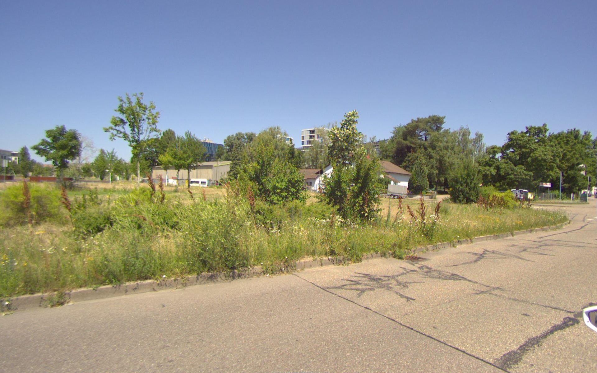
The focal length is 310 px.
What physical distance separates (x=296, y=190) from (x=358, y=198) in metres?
2.13

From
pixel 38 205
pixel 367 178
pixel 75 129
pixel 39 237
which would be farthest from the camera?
pixel 75 129

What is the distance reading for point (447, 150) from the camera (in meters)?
69.7

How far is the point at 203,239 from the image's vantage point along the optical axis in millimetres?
5219

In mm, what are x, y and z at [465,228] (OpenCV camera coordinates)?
(5278, 1237, 9827)

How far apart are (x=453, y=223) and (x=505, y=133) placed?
37.6 meters

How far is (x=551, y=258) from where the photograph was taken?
23.4ft

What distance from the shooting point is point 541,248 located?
856 cm

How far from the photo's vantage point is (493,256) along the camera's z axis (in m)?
7.53

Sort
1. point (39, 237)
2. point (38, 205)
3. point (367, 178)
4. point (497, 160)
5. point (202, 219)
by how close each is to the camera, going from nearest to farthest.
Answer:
point (202, 219)
point (39, 237)
point (38, 205)
point (367, 178)
point (497, 160)

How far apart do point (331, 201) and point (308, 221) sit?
2.33 meters

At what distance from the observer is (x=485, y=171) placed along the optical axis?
40567 millimetres

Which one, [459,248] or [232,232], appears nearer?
[232,232]

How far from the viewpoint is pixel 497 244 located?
904 cm

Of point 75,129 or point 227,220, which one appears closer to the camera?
point 227,220

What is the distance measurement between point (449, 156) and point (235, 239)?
7378 cm

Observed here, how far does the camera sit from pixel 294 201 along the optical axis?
906cm

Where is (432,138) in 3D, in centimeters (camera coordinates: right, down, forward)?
(3191, -1167, 7440)

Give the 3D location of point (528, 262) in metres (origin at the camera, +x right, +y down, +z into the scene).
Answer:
(4.99, 1.56, 6.72)

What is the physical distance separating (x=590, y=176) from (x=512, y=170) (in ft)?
74.1

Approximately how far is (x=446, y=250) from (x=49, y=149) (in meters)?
32.2

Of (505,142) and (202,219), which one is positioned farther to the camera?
(505,142)

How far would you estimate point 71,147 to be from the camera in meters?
27.1
